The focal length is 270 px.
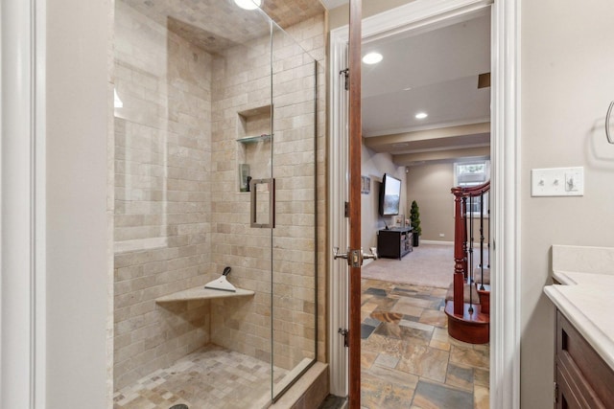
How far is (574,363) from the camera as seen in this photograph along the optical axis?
2.65 ft

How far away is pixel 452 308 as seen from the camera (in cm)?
258

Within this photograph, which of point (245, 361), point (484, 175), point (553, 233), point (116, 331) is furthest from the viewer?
point (484, 175)

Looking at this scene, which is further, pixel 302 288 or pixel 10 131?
pixel 302 288

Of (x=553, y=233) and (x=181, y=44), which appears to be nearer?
(x=553, y=233)

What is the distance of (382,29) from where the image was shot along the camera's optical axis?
63.2 inches

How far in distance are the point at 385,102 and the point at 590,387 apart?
12.5 ft

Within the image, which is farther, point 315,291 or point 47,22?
point 315,291

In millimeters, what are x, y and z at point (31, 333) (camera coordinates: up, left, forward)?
(-193, 411, 409)

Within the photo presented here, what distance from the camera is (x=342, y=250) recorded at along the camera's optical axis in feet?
5.60

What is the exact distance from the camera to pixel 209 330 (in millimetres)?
2232

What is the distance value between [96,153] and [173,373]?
1.97 meters

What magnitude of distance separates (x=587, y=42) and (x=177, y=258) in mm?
2640

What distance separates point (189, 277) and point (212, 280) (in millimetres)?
182

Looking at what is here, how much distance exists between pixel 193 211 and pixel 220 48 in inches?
52.2

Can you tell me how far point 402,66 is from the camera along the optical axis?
9.03 ft

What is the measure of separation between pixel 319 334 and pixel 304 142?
4.18 feet

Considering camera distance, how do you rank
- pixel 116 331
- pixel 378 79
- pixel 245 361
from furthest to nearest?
pixel 378 79, pixel 245 361, pixel 116 331

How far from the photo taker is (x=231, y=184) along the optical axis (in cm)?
229

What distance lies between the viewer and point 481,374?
191 centimetres

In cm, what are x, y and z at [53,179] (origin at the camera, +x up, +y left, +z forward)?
(4, 41, 44)

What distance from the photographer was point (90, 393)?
19.6 inches

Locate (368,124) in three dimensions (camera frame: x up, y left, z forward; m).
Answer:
(1.46, -1.12, 4.98)
